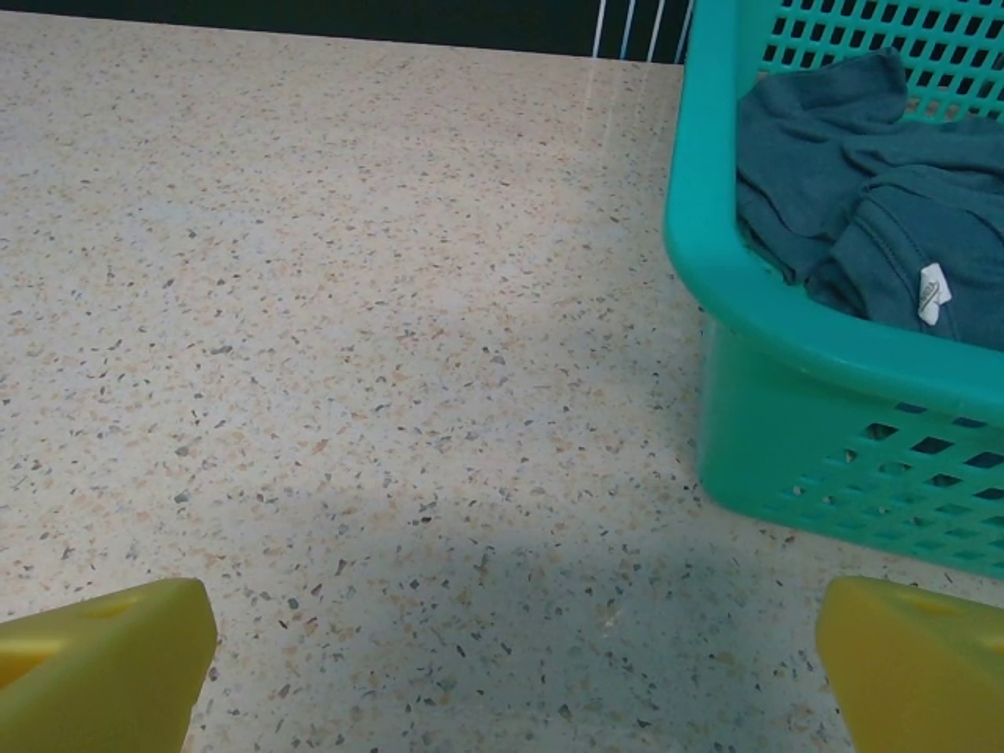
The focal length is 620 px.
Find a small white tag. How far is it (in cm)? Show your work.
Position in the image: (935, 294)
Endpoints: (933, 325), (937, 264)
Span in the image = √((937 - 933)² + (325 - 264)²) = 61 px
True span ≈ 2.2 cm
Depth = focal length · true span / span in the image = 620 · 2.2 / 61 = 22.4 cm
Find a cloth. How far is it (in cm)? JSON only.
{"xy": [858, 196], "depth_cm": 25.8}
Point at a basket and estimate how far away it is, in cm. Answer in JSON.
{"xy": [852, 430], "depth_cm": 13.1}
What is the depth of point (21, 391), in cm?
20.6
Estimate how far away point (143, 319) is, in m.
0.231
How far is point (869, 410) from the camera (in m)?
0.122
